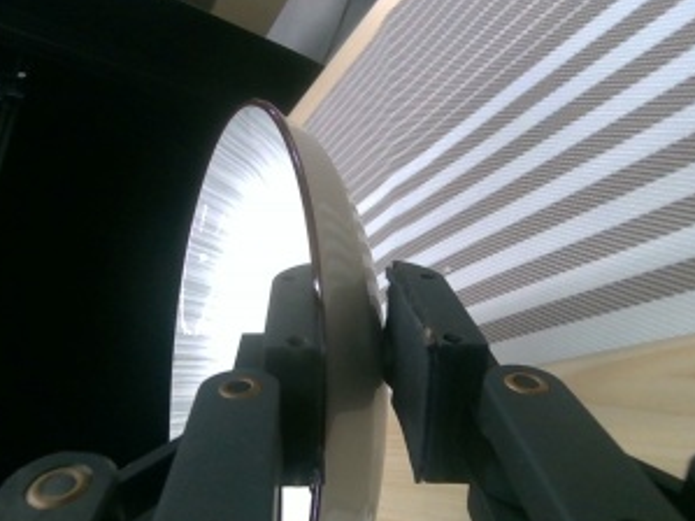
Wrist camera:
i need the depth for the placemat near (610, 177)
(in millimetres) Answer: 223 mm
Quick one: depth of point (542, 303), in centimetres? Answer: 24.0 cm
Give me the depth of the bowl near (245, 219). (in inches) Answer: 8.5 in
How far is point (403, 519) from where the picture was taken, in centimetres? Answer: 29.2 cm
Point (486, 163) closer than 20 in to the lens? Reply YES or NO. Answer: YES
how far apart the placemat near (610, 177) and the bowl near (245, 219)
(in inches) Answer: 6.2 in
